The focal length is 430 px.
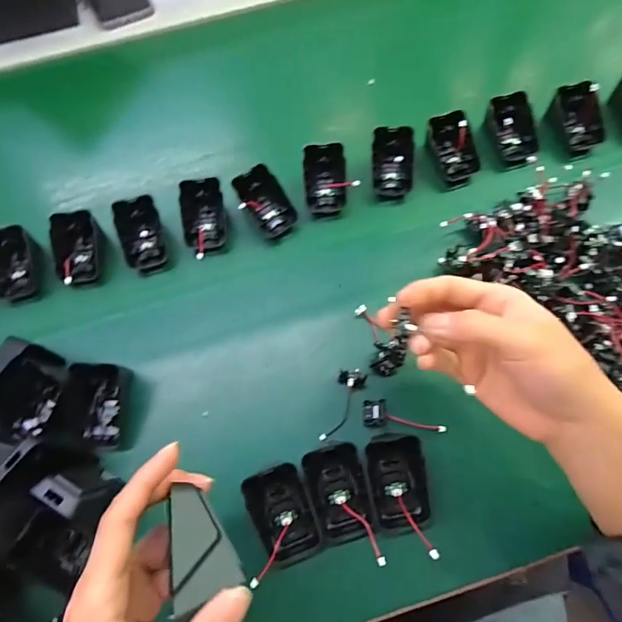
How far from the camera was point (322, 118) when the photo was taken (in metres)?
0.94

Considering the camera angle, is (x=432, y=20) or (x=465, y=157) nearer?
(x=465, y=157)

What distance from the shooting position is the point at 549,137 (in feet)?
1.53

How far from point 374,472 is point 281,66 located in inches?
32.30

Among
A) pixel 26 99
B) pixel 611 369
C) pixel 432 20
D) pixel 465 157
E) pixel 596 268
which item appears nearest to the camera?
pixel 611 369

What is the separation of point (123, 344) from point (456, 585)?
13.32 inches

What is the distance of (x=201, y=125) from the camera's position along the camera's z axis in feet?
2.87

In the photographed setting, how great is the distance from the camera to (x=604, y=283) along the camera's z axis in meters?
0.39

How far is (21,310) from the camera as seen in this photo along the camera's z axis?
41.8 centimetres

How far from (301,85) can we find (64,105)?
0.45m

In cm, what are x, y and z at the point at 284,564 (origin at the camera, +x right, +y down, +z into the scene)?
(-2.0, 18.9, 32.3)

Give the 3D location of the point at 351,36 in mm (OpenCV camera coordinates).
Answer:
(79, -546, 852)

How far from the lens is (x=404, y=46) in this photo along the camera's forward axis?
85.7 centimetres

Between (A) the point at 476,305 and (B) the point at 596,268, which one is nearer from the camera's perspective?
(A) the point at 476,305

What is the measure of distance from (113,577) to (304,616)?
0.18m

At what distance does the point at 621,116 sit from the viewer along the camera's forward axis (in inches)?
18.83

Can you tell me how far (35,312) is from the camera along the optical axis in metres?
0.41

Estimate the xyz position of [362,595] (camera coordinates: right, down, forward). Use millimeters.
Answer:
(39, 219, 334)

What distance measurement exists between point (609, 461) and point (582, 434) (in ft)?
0.07

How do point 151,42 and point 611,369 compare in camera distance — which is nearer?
point 611,369

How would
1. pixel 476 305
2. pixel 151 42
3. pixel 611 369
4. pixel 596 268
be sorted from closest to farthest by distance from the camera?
pixel 476 305
pixel 611 369
pixel 596 268
pixel 151 42

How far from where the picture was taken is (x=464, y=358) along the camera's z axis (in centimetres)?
29.6

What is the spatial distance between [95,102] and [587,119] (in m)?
0.73
